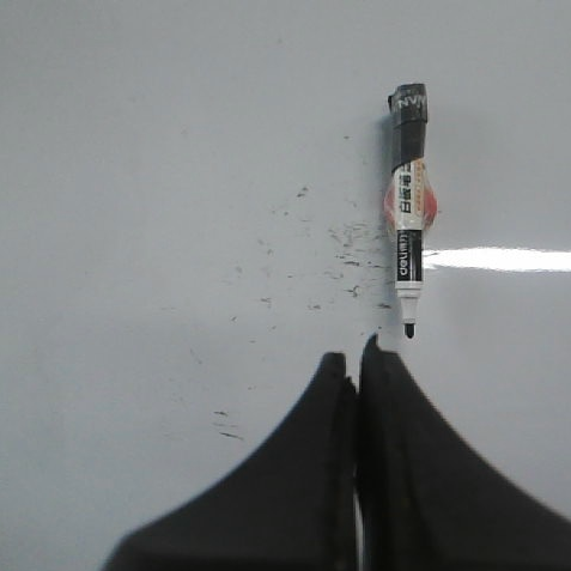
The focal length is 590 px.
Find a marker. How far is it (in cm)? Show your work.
Pixel: (408, 202)
Endpoints: (399, 86), (419, 296)
Size in pixels = √((419 - 399)² + (296 - 86)²) = 211 px
True size ≈ 11.5 cm
Depth = focal length × true size / size in pixels = 590 × 11.5 / 211 = 32.2 cm
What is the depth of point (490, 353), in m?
0.337
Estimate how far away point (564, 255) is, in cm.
33.8
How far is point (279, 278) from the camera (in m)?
0.343
